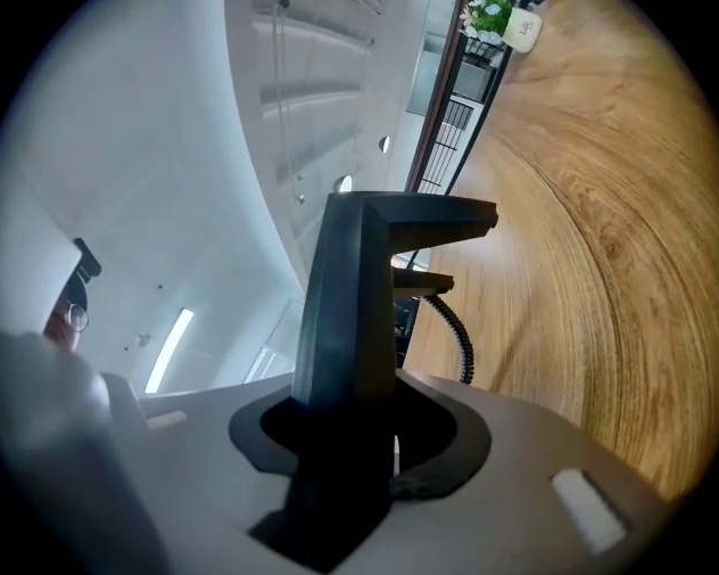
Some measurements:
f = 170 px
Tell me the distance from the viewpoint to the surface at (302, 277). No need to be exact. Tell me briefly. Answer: Roughly 315 cm.
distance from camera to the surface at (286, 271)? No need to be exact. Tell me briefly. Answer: 294 cm.
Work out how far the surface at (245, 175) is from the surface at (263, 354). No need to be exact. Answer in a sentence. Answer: It's about 319 cm.
